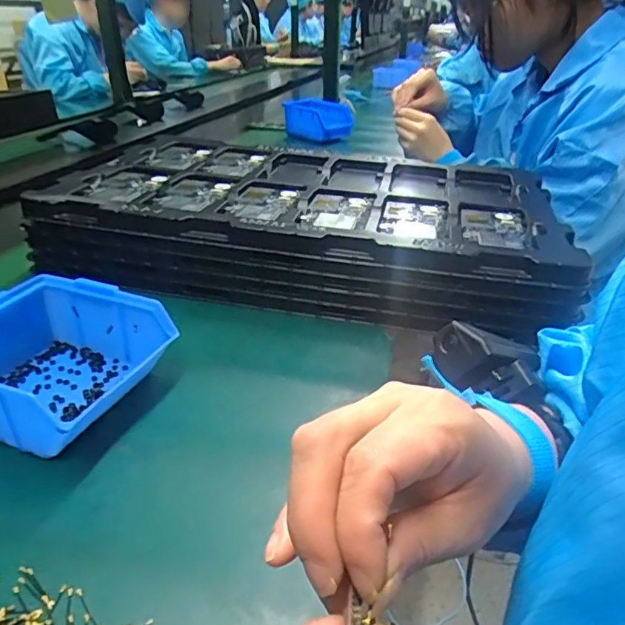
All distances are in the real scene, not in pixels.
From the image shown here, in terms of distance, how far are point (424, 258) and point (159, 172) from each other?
0.370 metres

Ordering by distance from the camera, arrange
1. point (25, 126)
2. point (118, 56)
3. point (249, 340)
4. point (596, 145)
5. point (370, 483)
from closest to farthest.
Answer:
point (370, 483) < point (249, 340) < point (596, 145) < point (25, 126) < point (118, 56)

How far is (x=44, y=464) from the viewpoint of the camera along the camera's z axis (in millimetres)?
337

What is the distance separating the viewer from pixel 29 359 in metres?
0.422

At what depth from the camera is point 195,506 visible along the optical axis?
0.317 m

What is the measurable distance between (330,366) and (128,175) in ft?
1.186

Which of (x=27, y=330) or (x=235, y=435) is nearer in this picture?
(x=235, y=435)

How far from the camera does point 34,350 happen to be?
0.427m

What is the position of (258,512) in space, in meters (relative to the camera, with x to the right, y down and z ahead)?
(-0.033, 0.122, 0.315)

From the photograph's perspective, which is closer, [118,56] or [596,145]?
[596,145]

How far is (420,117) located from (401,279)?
1.454 feet

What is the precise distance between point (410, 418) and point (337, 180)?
0.579 meters

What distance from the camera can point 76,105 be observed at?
169.5 cm

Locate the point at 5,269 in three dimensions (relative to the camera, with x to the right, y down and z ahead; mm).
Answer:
(-351, -50, 591)

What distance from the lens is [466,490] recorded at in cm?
17.2

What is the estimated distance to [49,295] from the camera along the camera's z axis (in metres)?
0.424

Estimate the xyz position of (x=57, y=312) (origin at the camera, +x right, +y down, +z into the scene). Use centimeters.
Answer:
(-21.2, 0.0, 43.0)

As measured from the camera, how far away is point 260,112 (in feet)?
6.040

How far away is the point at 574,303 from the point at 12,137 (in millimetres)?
1236

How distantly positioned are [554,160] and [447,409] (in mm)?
648

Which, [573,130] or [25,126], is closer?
[573,130]

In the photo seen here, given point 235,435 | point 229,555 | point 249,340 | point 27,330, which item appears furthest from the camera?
point 249,340

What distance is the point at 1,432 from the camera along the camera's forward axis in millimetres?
333
